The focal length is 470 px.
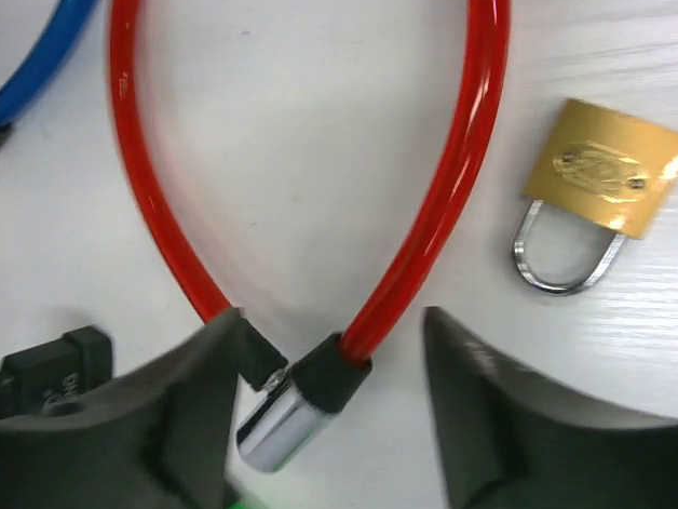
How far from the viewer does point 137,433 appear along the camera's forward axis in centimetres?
6.8

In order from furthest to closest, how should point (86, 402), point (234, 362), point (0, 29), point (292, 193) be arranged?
point (0, 29) → point (292, 193) → point (234, 362) → point (86, 402)

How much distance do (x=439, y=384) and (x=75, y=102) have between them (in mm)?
227

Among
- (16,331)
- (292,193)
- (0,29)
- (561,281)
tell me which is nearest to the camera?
(561,281)

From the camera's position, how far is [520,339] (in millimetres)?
162

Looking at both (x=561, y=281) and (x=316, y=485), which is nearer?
(x=561, y=281)

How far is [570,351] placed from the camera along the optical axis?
0.155 metres

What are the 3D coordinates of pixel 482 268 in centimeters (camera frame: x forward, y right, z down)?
(16.3, 5.0, 0.5)

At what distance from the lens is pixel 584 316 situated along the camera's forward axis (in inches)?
5.97

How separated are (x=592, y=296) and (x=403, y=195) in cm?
7.2

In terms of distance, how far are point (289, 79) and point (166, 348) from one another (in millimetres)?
145

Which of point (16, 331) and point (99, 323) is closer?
point (99, 323)

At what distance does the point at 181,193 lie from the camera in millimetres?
217

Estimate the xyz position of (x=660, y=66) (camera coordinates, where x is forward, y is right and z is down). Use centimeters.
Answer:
(13.3, 9.3, -5.4)

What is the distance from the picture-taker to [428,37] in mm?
159

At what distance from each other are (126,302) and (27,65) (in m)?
0.128

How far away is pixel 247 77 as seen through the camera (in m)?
0.192

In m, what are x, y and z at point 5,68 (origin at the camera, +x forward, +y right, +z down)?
(0.256, -0.184, -0.103)

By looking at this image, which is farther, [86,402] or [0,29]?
[0,29]

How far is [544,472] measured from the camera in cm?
6.3

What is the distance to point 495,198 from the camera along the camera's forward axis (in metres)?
0.158

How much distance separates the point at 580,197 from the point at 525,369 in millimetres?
70

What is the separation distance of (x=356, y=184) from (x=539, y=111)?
0.067 m
